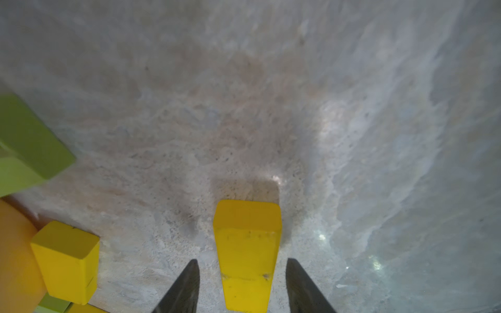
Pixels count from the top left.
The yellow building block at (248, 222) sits 3 centimetres from the gripper's fingertips.
